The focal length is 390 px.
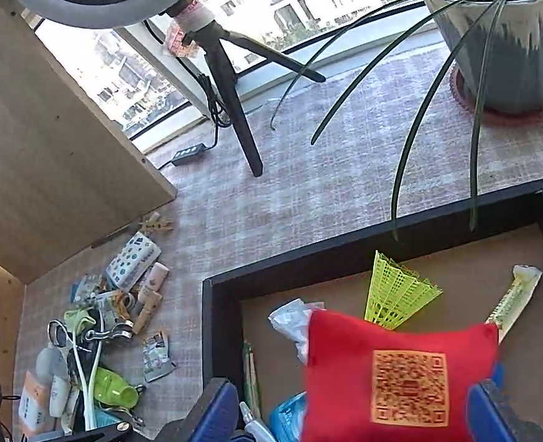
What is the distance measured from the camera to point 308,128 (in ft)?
1.514

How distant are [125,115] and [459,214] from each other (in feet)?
1.900

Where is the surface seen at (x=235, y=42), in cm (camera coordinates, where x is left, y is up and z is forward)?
(4.8, 20.1, 40.1)

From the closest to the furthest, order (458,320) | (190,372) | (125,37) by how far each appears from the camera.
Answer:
(458,320) → (190,372) → (125,37)

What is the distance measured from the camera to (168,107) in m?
0.624

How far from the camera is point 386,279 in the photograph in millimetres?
264

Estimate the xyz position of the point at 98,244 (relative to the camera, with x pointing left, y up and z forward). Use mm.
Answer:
(307, -29, 628)

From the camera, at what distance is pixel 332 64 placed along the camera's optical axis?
498 mm

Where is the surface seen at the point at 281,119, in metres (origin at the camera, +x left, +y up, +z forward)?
(-0.010, 0.134, 0.498)

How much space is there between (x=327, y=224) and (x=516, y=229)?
0.596 ft

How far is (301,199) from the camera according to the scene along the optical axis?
414 millimetres

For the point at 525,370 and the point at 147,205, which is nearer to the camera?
the point at 525,370

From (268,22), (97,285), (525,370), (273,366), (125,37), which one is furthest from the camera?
(97,285)

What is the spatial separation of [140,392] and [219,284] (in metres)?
0.197

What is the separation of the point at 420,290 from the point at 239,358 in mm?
191

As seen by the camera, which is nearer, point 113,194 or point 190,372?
point 190,372

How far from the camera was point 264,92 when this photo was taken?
0.546 metres

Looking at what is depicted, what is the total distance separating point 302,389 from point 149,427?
0.218 metres

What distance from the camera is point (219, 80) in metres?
0.407

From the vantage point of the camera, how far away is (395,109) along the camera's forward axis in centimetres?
40.4

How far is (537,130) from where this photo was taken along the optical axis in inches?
11.85

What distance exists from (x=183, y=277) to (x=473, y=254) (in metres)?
0.329

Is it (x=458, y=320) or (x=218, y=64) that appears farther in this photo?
(x=218, y=64)
